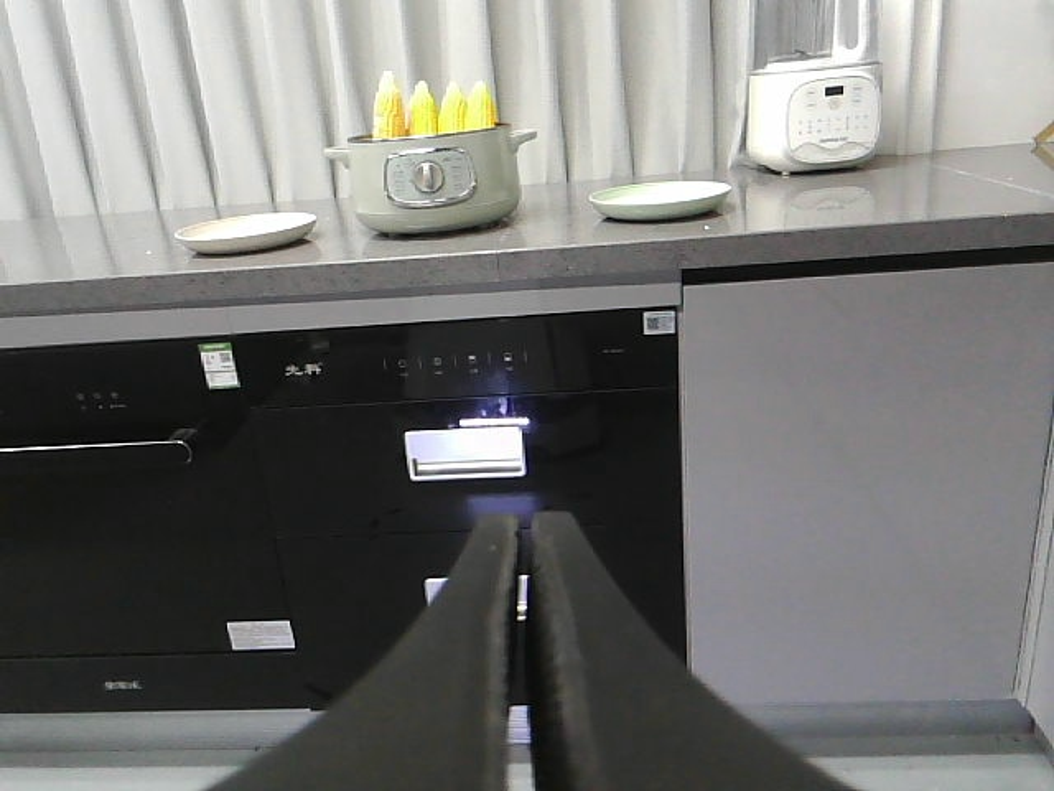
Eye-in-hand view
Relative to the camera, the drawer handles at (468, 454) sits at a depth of 113.4 centimeters.
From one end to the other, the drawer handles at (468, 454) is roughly 16.6 centimeters.
